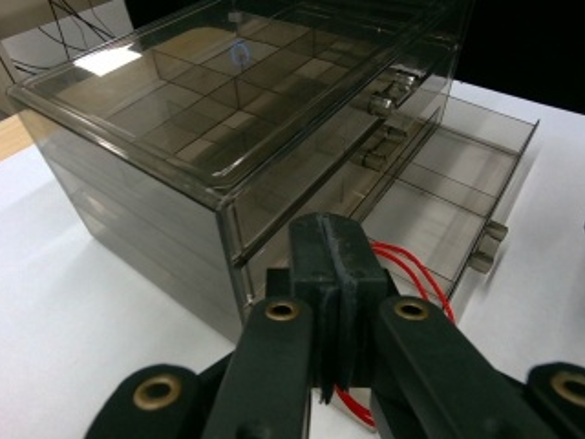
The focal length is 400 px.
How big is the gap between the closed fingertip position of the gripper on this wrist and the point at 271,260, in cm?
5.6

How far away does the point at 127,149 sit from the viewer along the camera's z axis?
139 millimetres

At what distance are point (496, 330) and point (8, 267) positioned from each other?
0.28 metres

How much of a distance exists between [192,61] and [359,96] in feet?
0.36

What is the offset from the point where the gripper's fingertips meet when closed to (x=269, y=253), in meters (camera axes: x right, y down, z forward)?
(-0.018, 0.006, 0.049)

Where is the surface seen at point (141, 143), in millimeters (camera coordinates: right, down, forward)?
(-54, -27, 141)

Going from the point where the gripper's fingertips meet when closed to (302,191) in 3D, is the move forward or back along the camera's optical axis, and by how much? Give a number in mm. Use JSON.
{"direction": "forward", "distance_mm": 51}

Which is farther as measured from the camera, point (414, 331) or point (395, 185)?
point (395, 185)

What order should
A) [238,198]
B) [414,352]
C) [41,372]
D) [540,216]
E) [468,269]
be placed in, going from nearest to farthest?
1. [414,352]
2. [238,198]
3. [41,372]
4. [468,269]
5. [540,216]

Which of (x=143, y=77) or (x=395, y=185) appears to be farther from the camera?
(x=395, y=185)

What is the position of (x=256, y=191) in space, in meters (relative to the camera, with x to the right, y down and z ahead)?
(-0.012, -0.010, 0.134)

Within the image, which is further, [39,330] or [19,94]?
[39,330]

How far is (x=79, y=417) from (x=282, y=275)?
15.0cm

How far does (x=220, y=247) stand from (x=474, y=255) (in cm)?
14.5

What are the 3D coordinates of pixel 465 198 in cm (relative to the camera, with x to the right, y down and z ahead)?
(11.6, -1.4, 26.6)

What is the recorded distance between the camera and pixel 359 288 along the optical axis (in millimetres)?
78

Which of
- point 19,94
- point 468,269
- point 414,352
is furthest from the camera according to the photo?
point 468,269

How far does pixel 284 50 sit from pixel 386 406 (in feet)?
0.77

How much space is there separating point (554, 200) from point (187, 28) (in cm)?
25.9

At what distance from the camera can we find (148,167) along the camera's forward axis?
0.13 meters

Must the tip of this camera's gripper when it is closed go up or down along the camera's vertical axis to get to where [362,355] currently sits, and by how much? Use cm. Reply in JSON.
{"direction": "down", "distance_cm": 2.0}

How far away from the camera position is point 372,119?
0.20 m

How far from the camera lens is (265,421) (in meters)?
0.05

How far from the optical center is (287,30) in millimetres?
267

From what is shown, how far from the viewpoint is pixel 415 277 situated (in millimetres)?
222

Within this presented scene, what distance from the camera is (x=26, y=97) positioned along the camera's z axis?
6.69 inches

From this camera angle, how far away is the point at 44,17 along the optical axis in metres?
1.33
